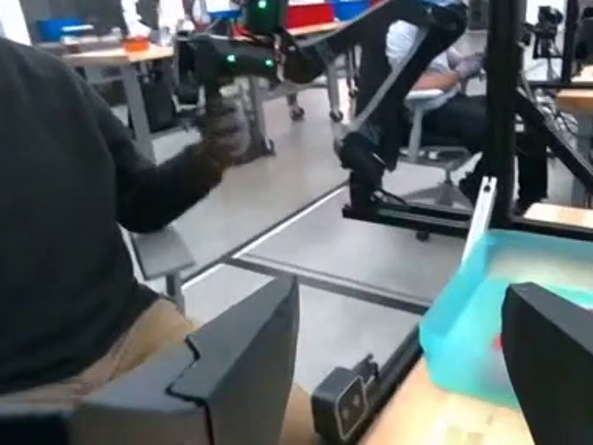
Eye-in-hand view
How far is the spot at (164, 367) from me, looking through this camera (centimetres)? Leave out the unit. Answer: 6.9
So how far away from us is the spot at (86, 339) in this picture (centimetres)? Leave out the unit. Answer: 86.0
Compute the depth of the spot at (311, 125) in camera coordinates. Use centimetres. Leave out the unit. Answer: 528.9
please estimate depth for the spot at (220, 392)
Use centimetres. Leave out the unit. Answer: 6.5
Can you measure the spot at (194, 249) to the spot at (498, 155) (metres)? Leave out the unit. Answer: 2.388
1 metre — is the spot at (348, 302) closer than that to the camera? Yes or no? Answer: No
